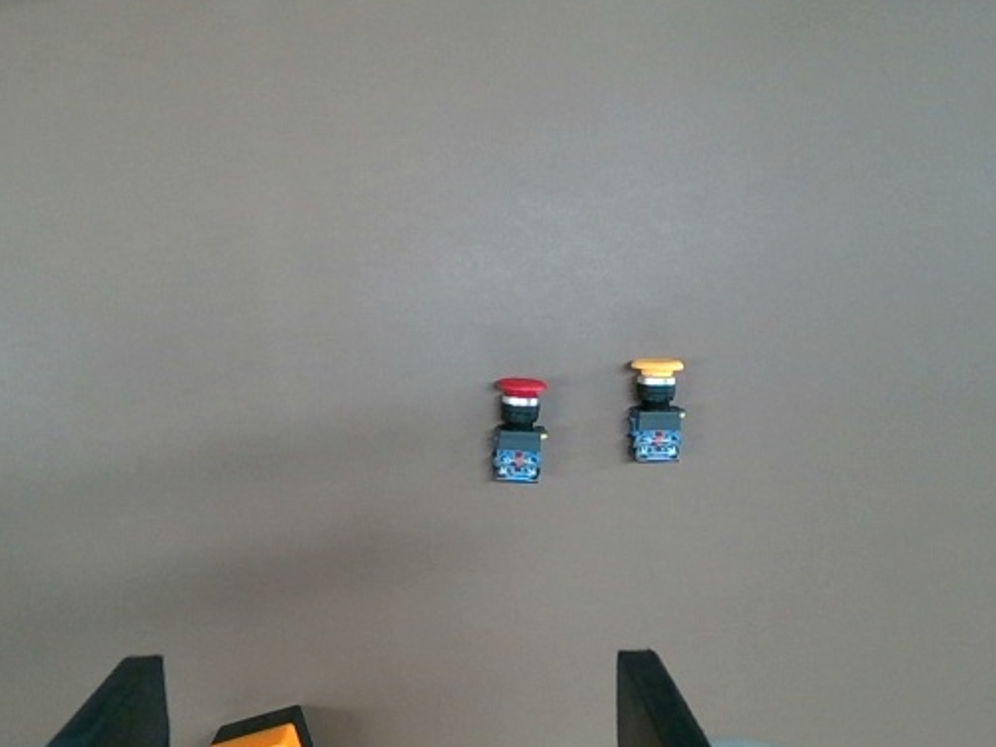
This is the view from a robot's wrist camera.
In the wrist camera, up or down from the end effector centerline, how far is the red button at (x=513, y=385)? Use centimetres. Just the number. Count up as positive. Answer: 1.3
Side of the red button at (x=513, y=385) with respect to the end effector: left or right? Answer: right
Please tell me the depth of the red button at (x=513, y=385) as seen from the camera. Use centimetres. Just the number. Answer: 58.0
